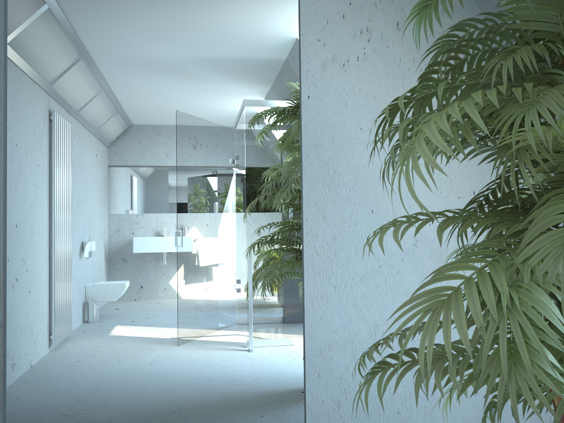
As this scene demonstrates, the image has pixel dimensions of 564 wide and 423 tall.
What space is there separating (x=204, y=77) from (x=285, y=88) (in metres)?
0.32

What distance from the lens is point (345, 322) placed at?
1955mm

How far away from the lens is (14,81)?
1.78m

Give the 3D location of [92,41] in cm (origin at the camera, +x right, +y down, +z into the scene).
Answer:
(-71, -64, 184)

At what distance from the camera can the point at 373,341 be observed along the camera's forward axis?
6.48 feet

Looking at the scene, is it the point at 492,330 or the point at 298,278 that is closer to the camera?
the point at 492,330

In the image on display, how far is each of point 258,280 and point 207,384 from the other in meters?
0.44

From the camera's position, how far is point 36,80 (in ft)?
5.90

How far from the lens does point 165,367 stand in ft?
6.05

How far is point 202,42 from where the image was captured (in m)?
1.91

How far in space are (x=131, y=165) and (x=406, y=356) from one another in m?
1.25

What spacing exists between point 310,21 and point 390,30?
1.12ft

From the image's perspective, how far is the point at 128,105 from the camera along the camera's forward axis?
1851 millimetres

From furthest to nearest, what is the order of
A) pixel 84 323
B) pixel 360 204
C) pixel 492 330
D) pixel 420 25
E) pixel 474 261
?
pixel 360 204, pixel 84 323, pixel 420 25, pixel 474 261, pixel 492 330

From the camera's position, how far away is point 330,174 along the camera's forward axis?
1964mm

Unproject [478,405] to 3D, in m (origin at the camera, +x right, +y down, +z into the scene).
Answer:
(0.82, 0.81, 2.04)

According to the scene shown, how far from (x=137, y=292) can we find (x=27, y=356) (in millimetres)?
442

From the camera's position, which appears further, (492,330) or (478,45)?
(478,45)

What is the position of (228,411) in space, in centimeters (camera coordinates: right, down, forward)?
(-20, 77, 188)

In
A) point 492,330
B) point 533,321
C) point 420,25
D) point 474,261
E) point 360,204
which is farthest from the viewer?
point 360,204

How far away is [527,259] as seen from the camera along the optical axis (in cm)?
76

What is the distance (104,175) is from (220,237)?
0.49m

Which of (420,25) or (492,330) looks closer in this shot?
(492,330)
